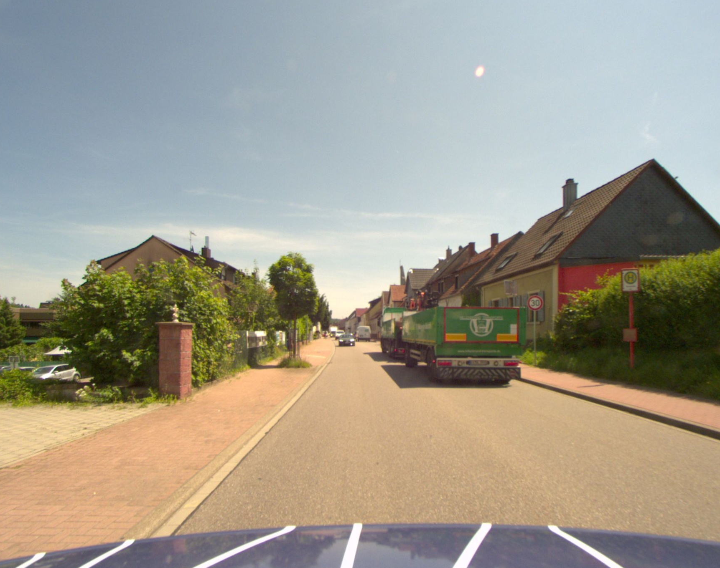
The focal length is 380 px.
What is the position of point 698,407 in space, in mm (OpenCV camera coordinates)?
(6659, 2445, 7269)

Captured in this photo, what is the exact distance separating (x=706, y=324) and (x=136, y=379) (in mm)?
12914

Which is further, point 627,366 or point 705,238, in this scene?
point 705,238

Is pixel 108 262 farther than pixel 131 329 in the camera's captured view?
Yes

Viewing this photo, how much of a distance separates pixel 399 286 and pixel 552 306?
4464cm

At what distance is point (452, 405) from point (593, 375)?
5584 mm

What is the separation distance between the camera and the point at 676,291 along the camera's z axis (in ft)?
31.0

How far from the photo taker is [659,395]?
27.8ft

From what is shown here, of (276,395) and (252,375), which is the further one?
(252,375)

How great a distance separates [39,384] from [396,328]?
1427cm

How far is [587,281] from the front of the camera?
16.7 metres

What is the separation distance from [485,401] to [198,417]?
21.0ft

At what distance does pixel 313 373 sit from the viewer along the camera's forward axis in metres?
14.8

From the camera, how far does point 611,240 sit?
1853cm

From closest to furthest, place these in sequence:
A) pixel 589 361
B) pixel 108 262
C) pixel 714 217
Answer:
pixel 589 361
pixel 714 217
pixel 108 262

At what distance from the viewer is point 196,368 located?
973 cm

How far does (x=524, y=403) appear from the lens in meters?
8.64

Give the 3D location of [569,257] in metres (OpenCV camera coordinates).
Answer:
(9.96, -1.15, 18.52)

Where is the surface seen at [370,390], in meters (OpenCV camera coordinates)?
(0.28, 3.09, 10.69)

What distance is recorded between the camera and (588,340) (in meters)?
12.9

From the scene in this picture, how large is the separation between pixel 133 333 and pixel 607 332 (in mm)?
13852

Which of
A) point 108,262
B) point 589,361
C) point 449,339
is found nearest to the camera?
point 449,339

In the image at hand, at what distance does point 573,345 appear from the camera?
1441 centimetres
